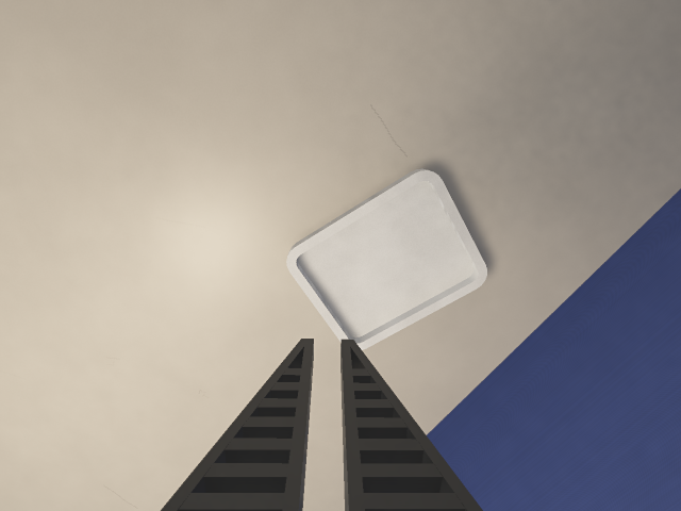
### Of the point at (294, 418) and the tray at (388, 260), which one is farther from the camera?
the tray at (388, 260)

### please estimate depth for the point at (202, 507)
6.8 cm

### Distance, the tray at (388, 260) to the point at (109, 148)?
19.0 cm

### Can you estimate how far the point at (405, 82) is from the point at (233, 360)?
22.7 cm

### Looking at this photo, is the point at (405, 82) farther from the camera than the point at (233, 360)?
no

